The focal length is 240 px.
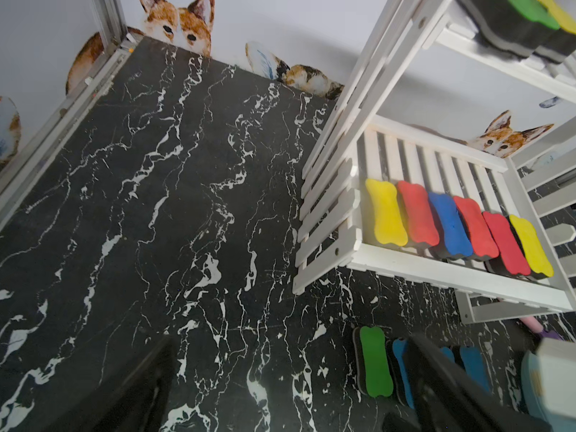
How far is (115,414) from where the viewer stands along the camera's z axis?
0.07 metres

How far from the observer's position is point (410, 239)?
239mm

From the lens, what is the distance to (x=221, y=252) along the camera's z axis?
1.092 feet

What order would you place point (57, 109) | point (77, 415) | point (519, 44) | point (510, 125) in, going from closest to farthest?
point (77, 415) → point (519, 44) → point (57, 109) → point (510, 125)

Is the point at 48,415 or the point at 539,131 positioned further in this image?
the point at 539,131

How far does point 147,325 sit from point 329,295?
22.8 centimetres

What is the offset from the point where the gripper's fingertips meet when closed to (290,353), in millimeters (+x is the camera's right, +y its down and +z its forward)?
(2, 110, 205)

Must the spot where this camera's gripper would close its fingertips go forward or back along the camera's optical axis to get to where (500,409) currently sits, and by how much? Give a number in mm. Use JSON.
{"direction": "back", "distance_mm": 38}

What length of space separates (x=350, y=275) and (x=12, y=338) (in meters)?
0.39

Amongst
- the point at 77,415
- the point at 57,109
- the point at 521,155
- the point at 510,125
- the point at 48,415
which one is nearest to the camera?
the point at 77,415

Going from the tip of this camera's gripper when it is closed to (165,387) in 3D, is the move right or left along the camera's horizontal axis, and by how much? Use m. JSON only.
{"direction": "left", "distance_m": 0.048}

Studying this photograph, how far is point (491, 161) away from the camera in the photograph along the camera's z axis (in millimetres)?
354

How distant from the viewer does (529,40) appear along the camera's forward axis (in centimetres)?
14.9

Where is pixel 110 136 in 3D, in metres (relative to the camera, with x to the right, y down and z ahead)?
(-0.267, -0.112, 0.365)

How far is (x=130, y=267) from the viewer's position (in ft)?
0.97

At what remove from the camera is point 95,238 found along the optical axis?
0.30 meters

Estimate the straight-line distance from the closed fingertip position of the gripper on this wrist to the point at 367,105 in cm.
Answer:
20.9

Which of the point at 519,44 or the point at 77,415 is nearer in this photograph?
the point at 77,415

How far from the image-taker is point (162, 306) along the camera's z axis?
0.29 metres

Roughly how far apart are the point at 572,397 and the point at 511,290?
0.869 ft

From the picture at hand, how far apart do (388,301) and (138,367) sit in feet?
1.18

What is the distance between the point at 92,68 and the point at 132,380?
1.956ft

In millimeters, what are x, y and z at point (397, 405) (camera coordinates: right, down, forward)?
(140, 225, 309)

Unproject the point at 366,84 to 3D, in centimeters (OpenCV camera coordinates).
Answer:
(7.7, -12.2, 23.5)

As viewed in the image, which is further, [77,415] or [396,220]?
[396,220]

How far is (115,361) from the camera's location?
254 mm

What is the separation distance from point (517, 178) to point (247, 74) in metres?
0.51
